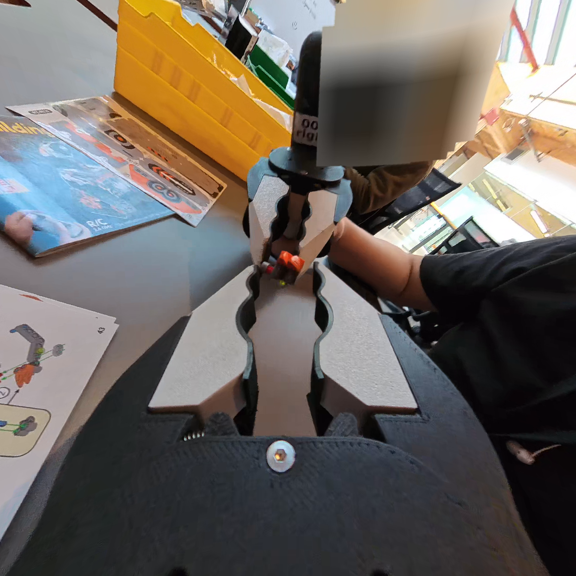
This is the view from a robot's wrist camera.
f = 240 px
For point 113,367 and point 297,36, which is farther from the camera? Point 297,36.
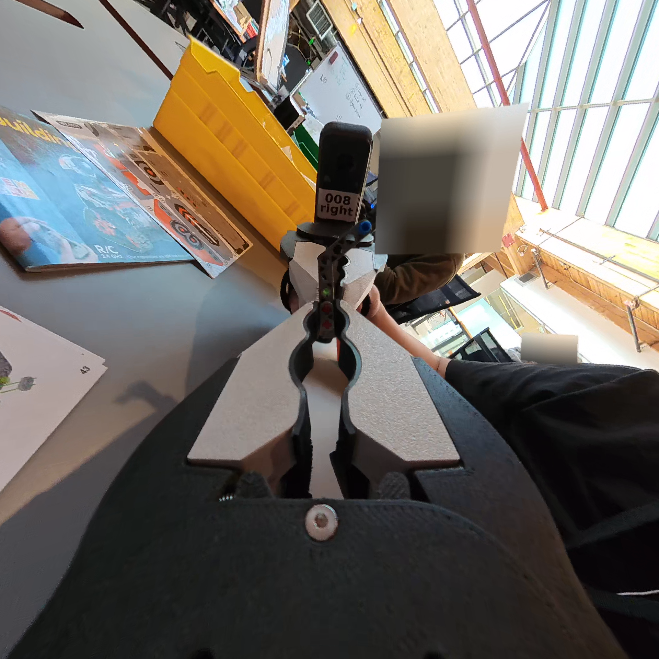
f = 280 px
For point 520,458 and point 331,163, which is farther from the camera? Point 520,458.
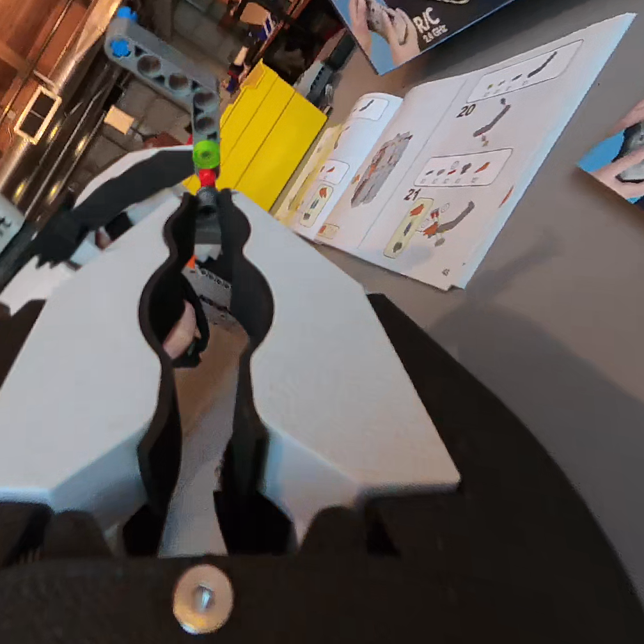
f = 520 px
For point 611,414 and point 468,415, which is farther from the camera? Point 611,414.
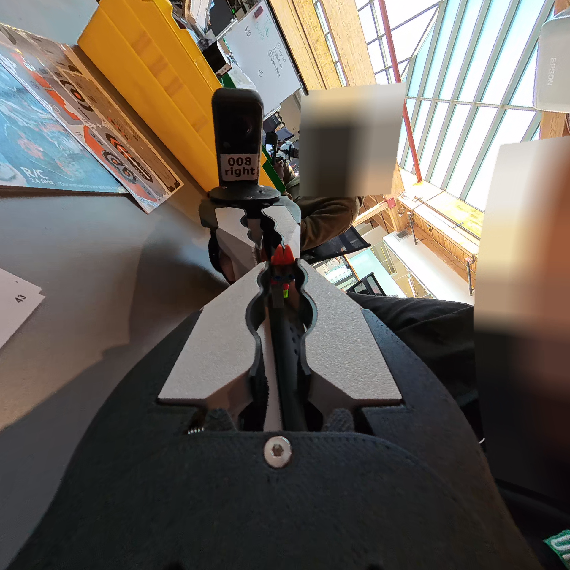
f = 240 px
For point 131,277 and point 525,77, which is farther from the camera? Point 525,77.
